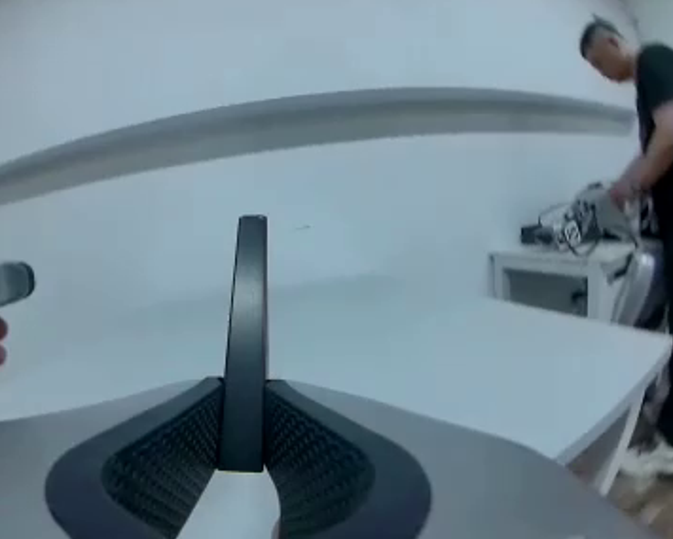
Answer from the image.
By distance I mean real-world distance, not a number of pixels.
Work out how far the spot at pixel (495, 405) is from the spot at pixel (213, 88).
Approx. 116.9 cm
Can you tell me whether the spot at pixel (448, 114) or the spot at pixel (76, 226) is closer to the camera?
The spot at pixel (76, 226)
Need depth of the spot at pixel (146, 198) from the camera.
Approx. 94.1 cm
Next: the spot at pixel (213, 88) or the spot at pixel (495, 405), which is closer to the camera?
The spot at pixel (495, 405)
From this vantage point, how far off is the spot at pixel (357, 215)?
Approx. 113.5 cm
